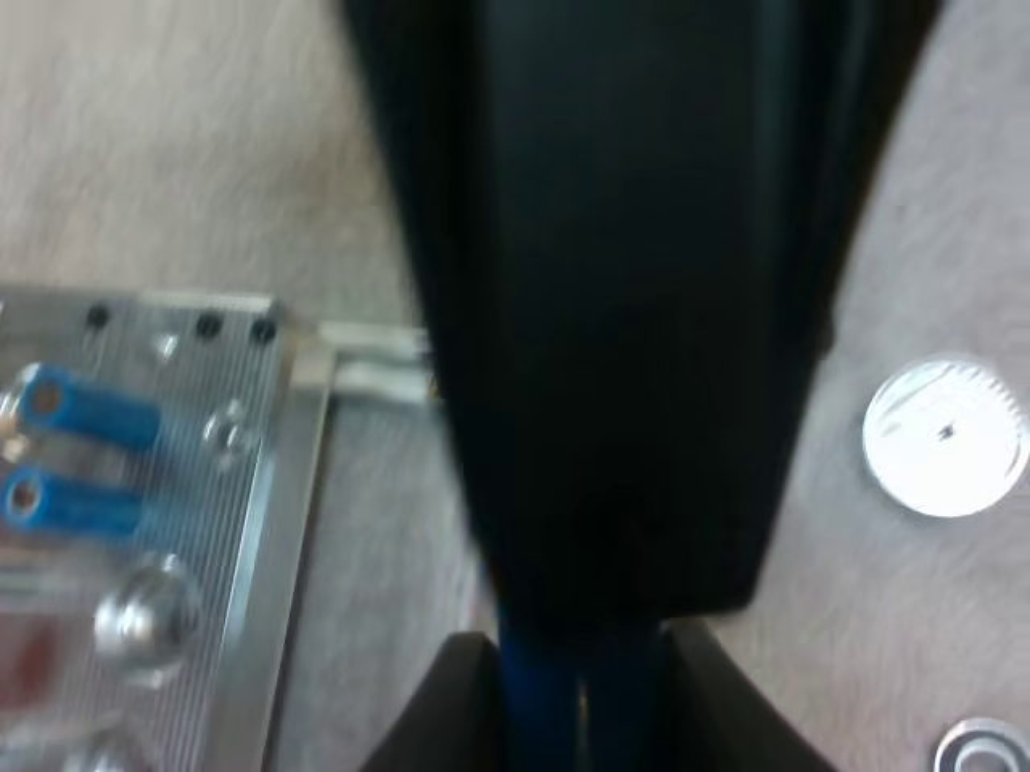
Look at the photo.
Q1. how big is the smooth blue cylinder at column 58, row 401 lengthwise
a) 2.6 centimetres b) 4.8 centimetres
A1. b

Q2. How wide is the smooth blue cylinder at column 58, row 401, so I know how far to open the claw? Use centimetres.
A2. 1.7 centimetres.

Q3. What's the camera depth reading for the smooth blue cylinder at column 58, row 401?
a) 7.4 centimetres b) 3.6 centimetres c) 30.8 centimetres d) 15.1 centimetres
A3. c

